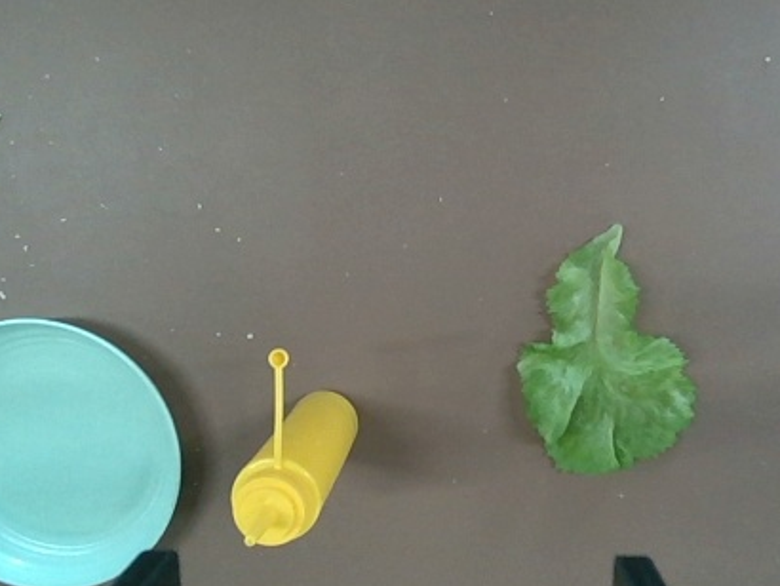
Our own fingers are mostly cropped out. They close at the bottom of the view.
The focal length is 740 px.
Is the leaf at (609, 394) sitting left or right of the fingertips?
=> For the leaf at (609, 394), it's right.
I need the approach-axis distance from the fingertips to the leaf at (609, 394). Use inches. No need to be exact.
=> 13 inches or so.
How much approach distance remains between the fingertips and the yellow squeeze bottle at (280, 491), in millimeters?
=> I'd say 204 millimeters.
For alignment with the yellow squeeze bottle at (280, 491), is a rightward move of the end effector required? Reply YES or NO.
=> NO
